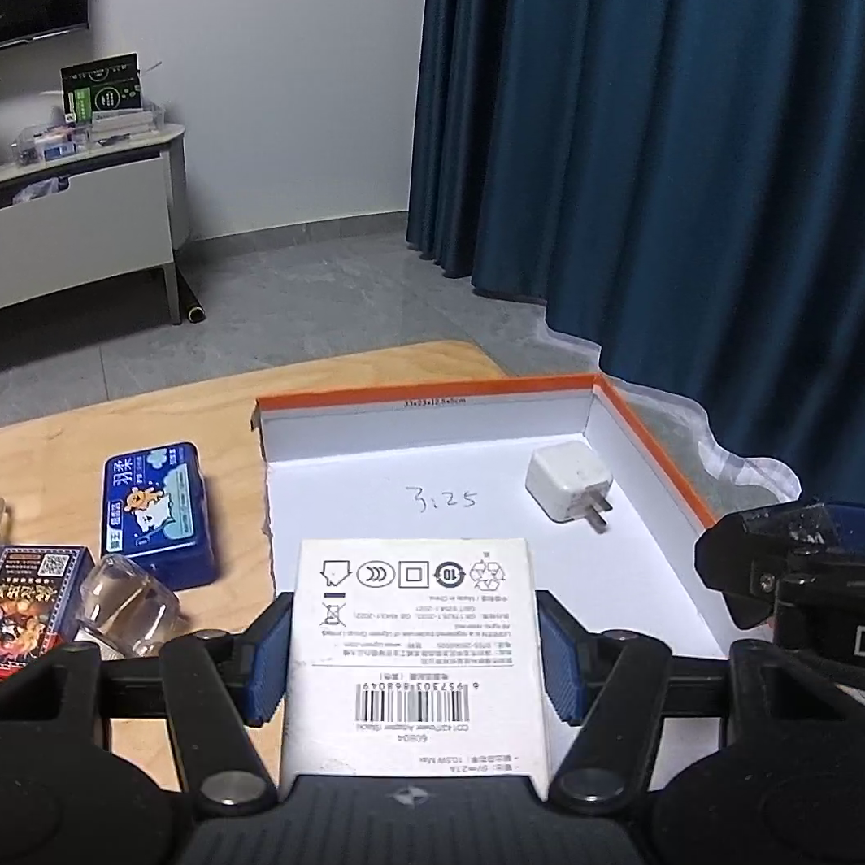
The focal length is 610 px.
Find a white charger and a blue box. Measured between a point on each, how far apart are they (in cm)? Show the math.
White charger: pixel (569, 479), depth ≈ 35.4 cm
Blue box: pixel (154, 489), depth ≈ 32.4 cm
Difference across the image ≈ 24.1 cm
Depth difference = 35.4 - 32.4 = 3.0 cm
Total distance = √(difference across the image² + depth difference²) = √(24.1² + 3.0²) = 24.3 cm
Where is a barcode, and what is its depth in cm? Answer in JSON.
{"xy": [375, 702], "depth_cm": 12.6}
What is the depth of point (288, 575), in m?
0.33
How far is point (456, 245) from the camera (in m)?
1.61
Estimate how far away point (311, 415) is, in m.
0.38
